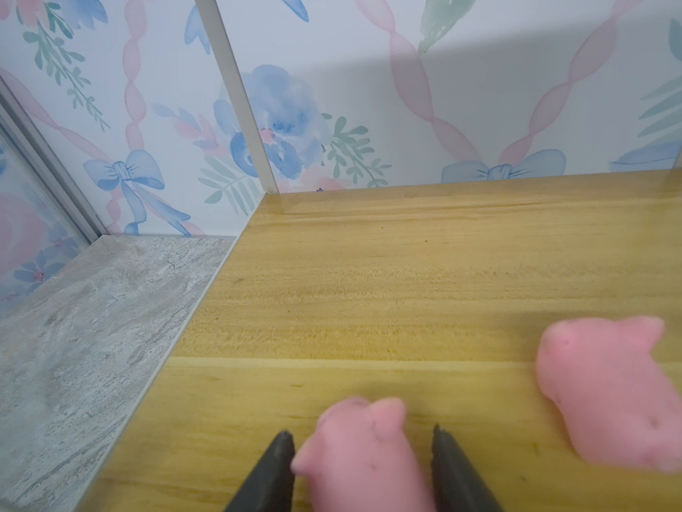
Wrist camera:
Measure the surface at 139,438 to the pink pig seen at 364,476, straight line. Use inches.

~3.7in

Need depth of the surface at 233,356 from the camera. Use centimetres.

I'd estimate 14.6cm.

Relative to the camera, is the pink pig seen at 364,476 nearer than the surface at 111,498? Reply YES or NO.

YES

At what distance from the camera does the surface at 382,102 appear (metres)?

I'd say 0.387m.

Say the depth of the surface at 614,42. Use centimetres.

Approximately 29.9cm.

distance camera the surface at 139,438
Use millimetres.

Depth: 125mm.

